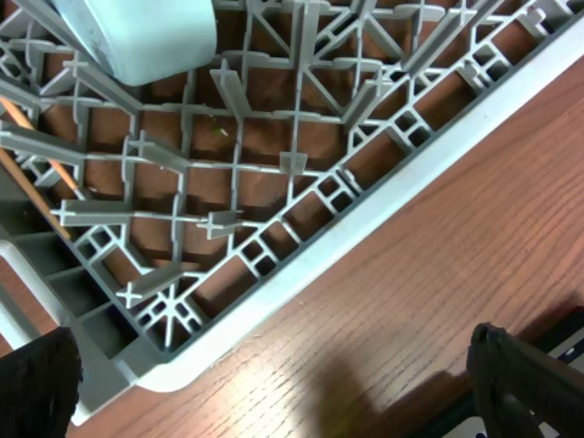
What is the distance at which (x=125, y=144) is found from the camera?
26.0 cm

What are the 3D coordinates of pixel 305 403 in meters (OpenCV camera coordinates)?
(0.010, 0.134, 0.288)

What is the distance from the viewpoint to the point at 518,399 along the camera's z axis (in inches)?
3.11

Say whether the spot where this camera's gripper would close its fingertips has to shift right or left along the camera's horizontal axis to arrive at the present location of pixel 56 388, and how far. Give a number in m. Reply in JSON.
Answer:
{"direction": "left", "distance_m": 0.046}

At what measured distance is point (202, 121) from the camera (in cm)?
27.7

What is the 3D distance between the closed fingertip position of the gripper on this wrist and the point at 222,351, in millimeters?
175

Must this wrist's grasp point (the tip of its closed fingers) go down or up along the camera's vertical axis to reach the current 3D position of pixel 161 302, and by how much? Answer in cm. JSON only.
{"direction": "down", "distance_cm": 2.3}

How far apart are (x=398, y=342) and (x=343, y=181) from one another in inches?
4.80

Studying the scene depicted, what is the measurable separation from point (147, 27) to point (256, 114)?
10.5cm

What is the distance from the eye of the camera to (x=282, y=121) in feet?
0.907

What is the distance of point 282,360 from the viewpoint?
287 mm

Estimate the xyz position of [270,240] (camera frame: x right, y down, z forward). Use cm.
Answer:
(-1.5, 1.5, 27.6)

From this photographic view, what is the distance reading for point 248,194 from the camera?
0.279 m

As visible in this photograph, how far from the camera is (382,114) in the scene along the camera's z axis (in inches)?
10.92

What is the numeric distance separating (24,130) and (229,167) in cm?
12.2

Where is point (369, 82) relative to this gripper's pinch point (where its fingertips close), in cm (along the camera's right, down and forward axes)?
(4.4, -10.1, 10.0)

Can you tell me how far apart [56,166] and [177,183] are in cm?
8.2

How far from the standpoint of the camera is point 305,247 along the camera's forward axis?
25.9cm

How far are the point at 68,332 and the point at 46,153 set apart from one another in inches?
6.97

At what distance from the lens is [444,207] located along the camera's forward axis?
287 millimetres

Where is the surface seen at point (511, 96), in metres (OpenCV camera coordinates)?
(0.138, -0.077, 0.257)
